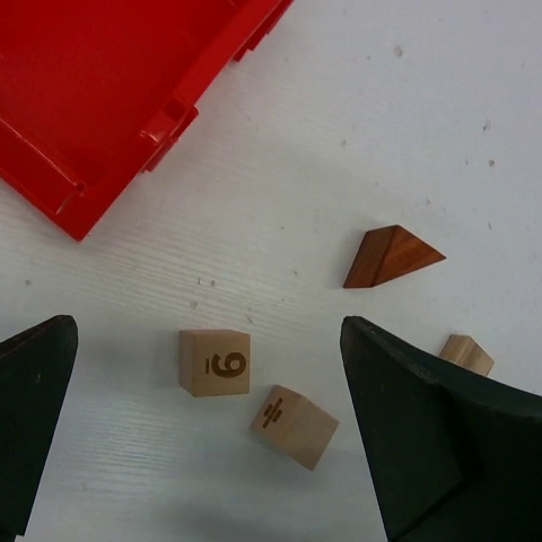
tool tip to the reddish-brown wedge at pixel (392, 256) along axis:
0.10m.
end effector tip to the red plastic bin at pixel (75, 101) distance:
0.15m.
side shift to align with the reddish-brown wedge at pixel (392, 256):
0.10m to the right.
